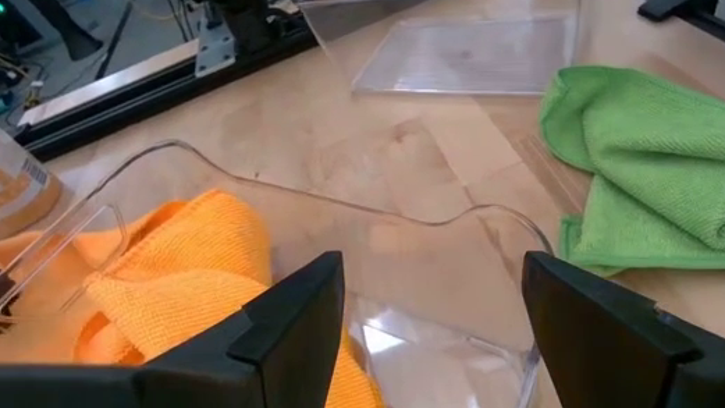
Point column 540, row 238: how much farther than point column 668, row 270 in cm? -> 4.0 cm
is point column 182, row 375 closer than 8.8 cm to the camera
Yes or no? -> Yes
Of point column 466, row 120 and point column 260, row 298, which is a longer way from the camera? -> Point column 466, row 120
does point column 715, row 233 exceed 8 cm in distance from the camera
Yes or no? -> Yes
Camera-to-point column 214, row 70 range in cm? -> 53.8 cm
How far apart are point column 260, row 298 and point column 466, row 120 in real space, point to point in cm? -> 31.2 cm
